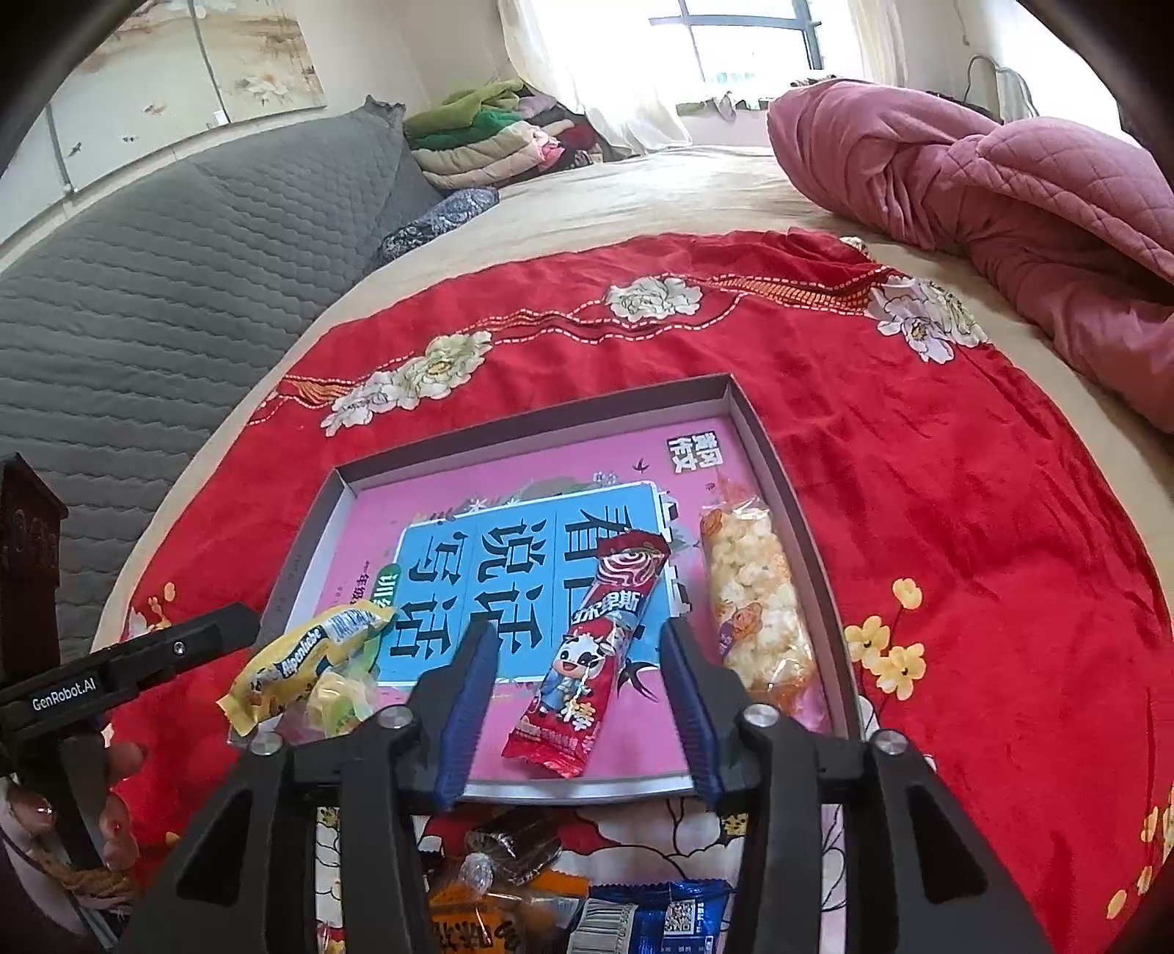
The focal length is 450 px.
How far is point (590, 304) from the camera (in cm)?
41.6
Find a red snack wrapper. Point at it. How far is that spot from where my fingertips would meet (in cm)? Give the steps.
Where the fingertips would meet: at (585, 637), depth ≈ 12.9 cm
Red snack wrapper: at (556, 730), depth ≈ 15.5 cm
Forward = object depth − fingertip depth = 15.5 − 12.9 = 2.6 cm
Right of the fingertips ≈ -1.0 cm
Down from the fingertips ≈ 4.5 cm
Straight-line distance = √(forward² + right² + down²) = √(2.6² + (-1.0)² + 4.5²) = 5.3 cm
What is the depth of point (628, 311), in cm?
39.2
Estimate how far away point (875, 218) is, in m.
0.423
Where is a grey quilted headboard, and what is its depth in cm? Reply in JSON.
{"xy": [295, 203], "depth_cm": 74.6}
